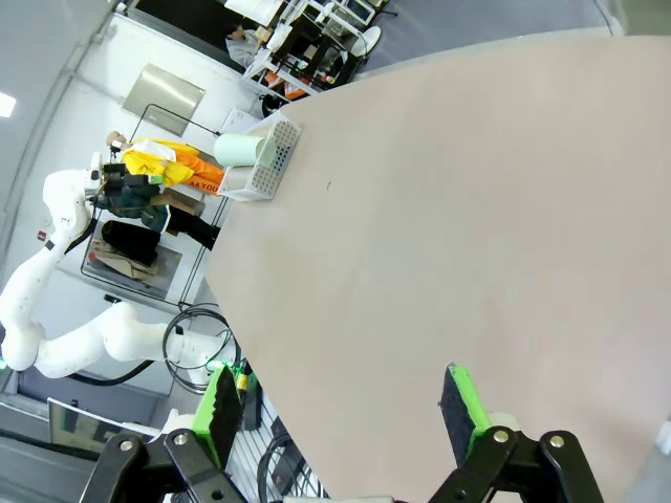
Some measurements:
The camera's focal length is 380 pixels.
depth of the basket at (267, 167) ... 83.6 centimeters
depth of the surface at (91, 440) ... 100.6 centimeters
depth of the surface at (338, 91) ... 79.1 centimeters
